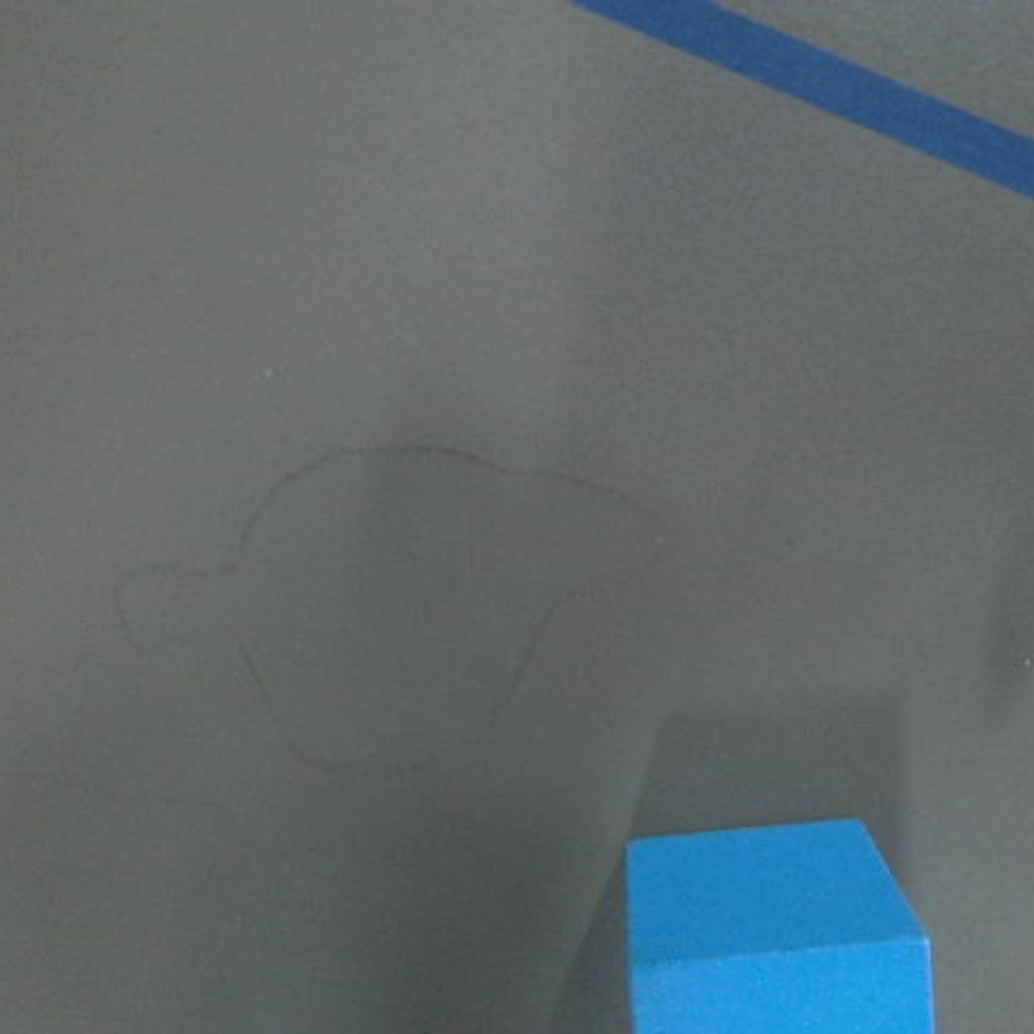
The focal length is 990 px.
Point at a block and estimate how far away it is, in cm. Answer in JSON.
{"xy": [776, 940], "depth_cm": 16.1}
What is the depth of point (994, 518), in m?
0.205
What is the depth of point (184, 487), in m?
0.196
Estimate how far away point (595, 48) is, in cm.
19.0
